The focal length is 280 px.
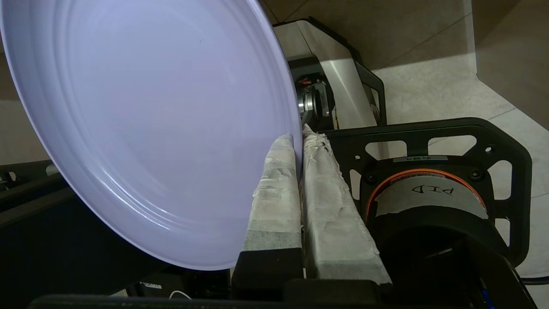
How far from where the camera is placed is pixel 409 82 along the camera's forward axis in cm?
85.0

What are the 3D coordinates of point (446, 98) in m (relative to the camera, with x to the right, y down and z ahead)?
(0.513, -0.173, 0.833)

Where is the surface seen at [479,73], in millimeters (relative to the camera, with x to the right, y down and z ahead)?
(552, -225, 751)

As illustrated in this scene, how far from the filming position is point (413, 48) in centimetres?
80.8

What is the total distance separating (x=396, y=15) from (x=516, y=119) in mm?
460

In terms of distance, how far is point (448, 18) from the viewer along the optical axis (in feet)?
2.45

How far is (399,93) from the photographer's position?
87.2 cm

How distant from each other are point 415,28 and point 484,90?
0.27 metres

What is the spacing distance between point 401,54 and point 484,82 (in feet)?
0.76

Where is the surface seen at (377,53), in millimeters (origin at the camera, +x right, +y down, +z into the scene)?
(307, -314, 846)

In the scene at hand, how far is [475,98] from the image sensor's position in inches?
31.75

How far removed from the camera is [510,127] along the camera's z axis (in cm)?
81.3

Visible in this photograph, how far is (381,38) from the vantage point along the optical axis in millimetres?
825

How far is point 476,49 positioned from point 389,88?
0.24m

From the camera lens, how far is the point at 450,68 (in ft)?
2.60

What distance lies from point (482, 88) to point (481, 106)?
5.5 cm

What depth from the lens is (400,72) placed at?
33.33 inches
